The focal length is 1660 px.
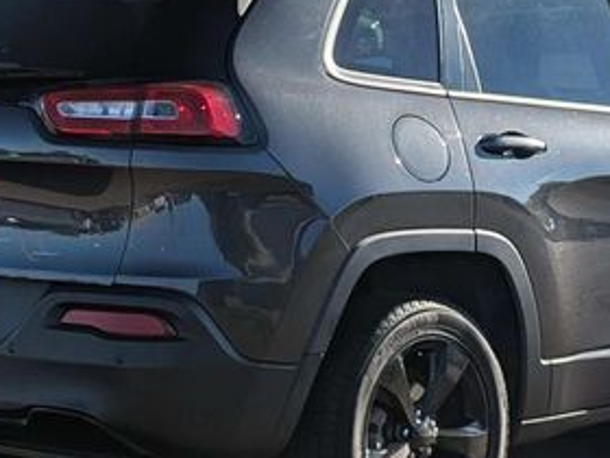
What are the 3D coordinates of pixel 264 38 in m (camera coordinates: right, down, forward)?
(-0.10, -0.48, 4.20)

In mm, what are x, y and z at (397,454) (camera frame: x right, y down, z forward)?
(251, 609, 4502)

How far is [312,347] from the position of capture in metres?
4.16

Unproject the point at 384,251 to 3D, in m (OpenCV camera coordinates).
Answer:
(0.20, 0.06, 4.26)

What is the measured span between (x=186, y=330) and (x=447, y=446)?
3.35ft

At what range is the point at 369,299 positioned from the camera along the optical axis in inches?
174

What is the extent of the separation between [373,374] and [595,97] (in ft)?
4.03

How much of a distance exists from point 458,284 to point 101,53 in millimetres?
1229

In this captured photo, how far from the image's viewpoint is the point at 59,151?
13.1 ft

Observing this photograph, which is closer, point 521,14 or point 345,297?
point 345,297

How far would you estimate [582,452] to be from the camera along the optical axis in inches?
234

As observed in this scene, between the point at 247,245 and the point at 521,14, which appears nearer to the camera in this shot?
the point at 247,245

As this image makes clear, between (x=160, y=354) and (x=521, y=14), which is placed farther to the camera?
(x=521, y=14)

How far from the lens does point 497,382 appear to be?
15.3 ft

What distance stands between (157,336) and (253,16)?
2.84 feet

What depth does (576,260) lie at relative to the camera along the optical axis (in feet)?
15.6

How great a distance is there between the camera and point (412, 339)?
4.43m

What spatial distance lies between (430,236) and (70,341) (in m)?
1.00

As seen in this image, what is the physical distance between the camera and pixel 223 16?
4.17 meters

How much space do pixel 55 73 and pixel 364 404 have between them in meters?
1.16

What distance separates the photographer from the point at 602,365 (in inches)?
193
